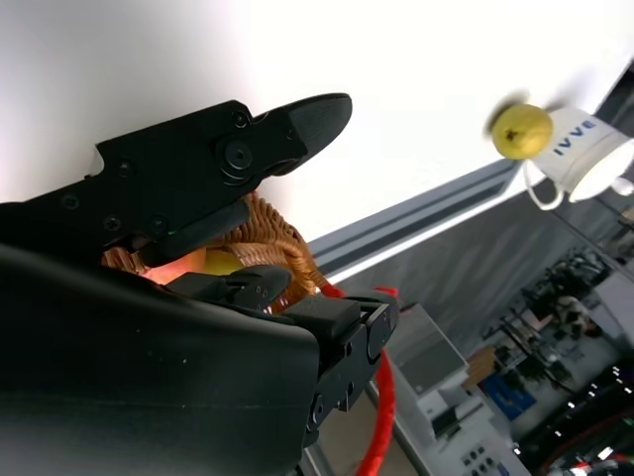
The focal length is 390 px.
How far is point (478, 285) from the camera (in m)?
3.420
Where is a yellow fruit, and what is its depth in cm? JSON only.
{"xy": [521, 131], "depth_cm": 39.3}
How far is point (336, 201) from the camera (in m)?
0.380
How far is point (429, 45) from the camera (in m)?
0.291
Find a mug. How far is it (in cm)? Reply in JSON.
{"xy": [585, 158], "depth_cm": 42.0}
